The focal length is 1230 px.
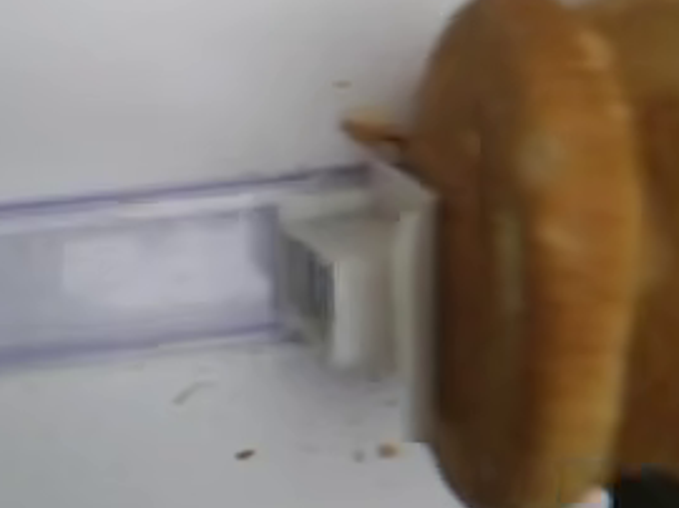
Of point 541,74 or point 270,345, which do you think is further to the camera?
point 270,345

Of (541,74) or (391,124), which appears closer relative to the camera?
(541,74)

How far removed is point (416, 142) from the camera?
8.66 inches

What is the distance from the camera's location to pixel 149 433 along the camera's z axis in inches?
10.00

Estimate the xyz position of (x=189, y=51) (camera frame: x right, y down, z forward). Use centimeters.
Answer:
(-2.9, -3.9, 23.6)

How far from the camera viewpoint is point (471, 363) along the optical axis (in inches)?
7.57

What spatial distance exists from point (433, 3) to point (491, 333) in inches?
3.38

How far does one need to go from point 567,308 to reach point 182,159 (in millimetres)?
98

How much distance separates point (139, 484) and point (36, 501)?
2.2 cm

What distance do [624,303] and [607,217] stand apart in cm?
1.1

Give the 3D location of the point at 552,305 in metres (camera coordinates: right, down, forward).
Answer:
(0.028, 0.007, 0.169)

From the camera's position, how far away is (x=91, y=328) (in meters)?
0.245

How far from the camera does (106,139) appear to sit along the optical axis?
0.774 ft

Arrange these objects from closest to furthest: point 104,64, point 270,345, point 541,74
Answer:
point 541,74 < point 104,64 < point 270,345

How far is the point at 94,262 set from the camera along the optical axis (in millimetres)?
242

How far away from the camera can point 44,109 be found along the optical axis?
9.12 inches

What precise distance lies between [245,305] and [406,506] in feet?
0.196

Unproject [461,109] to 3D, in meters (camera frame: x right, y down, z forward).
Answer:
(0.019, -0.022, 0.197)

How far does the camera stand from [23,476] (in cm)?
25.0

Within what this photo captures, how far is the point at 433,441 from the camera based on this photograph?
21.2 centimetres

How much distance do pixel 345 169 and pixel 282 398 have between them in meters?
0.050

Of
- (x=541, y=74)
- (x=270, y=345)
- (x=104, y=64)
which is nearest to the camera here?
(x=541, y=74)
